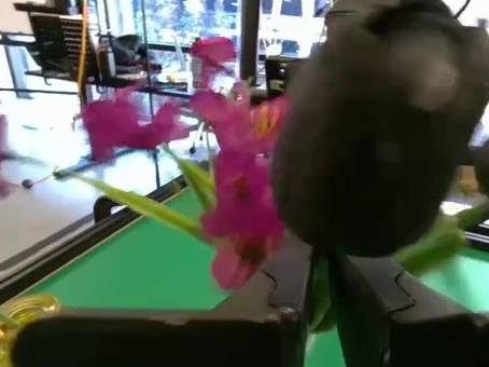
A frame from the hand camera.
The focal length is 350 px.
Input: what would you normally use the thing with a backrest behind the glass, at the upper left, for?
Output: it's an office chair, so it's normally for sitting on at a desk.
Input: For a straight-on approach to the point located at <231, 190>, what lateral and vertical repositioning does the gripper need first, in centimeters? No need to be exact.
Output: I'd say 3cm to the left and 2cm up.
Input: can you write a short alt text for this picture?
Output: bright pink flowers over a green tabletop, with a blurry dark object in front and an office behind glass.
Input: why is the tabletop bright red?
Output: it isn't red, the tabletop is green.
